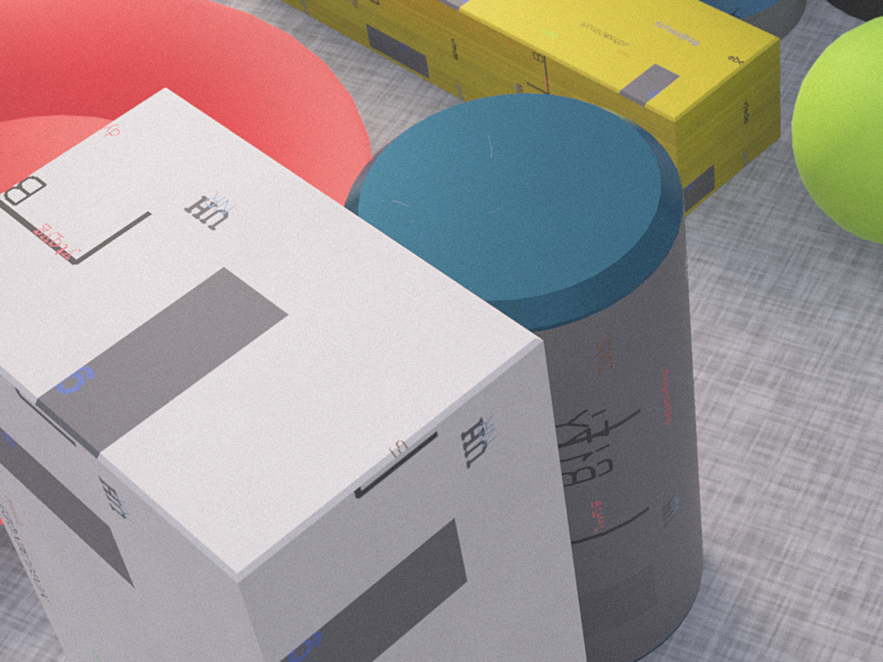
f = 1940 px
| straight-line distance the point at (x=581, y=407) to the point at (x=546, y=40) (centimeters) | 19 |
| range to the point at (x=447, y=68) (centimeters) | 58 |
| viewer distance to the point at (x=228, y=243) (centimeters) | 32 |
